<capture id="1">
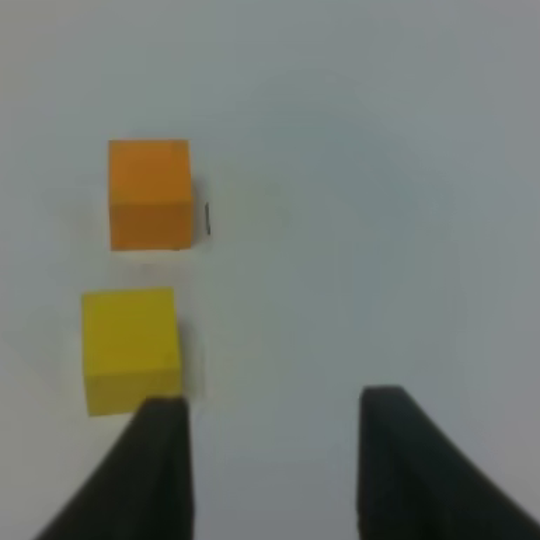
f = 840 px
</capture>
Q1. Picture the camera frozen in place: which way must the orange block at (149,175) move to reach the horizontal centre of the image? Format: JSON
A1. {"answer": "right"}

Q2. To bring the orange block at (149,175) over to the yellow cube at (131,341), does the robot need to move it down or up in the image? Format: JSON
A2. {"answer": "down"}

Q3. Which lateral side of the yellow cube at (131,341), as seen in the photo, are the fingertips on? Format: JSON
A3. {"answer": "right"}

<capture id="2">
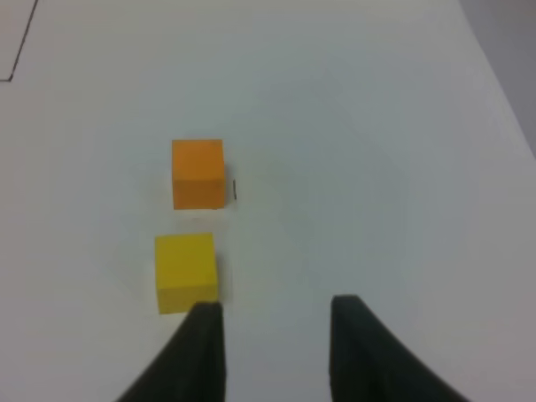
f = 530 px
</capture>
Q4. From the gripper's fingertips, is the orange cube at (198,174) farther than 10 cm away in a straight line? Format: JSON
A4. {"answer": true}

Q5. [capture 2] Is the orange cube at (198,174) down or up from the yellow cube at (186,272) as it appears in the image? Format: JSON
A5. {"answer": "up"}

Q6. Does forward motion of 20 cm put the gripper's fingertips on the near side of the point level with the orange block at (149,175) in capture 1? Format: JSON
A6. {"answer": true}

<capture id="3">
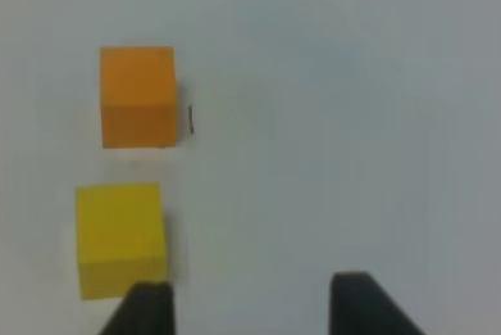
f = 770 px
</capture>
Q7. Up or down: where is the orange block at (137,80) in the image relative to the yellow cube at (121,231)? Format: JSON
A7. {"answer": "up"}

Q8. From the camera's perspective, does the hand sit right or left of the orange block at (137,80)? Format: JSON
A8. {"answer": "right"}

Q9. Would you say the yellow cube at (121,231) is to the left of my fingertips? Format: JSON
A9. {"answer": true}

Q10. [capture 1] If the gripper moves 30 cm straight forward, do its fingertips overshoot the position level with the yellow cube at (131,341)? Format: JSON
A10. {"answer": true}

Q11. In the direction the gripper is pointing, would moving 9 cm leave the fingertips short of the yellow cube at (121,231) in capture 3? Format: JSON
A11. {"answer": true}

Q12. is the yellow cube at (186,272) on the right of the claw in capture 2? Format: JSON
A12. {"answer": false}

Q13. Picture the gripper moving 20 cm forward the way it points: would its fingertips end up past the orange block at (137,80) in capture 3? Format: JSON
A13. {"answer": false}

